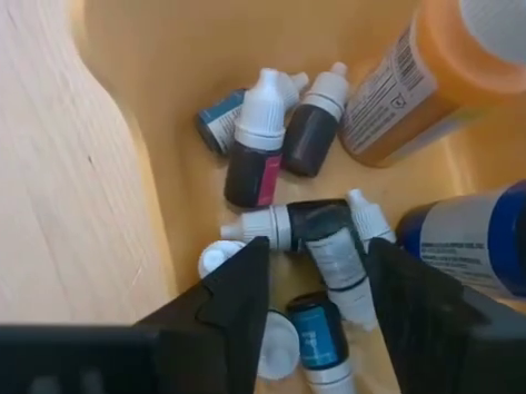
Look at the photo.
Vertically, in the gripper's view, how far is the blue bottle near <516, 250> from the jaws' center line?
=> 1.3 centimetres up
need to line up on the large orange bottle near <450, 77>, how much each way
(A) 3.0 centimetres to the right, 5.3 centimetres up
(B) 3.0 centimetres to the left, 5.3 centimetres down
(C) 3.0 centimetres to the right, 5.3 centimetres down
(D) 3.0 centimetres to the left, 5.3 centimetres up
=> A
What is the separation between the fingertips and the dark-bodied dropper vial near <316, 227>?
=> 1.5 centimetres
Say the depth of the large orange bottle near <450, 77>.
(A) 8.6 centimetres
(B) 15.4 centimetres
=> A
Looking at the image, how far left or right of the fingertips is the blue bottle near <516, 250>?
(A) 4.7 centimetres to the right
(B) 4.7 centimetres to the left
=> A
